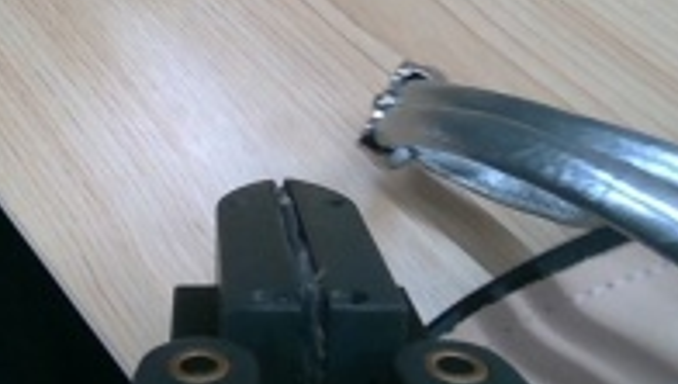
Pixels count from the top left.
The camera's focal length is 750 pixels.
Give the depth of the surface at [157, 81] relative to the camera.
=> Roughly 6.6 inches from the viewpoint.
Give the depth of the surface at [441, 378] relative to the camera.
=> Roughly 2.8 inches from the viewpoint.
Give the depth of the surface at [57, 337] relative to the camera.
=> Roughly 8.1 inches from the viewpoint.
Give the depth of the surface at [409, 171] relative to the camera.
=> Roughly 6.4 inches from the viewpoint.
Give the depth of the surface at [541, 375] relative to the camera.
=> Roughly 5.5 inches from the viewpoint.
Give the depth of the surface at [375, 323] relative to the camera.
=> Roughly 3.1 inches from the viewpoint.
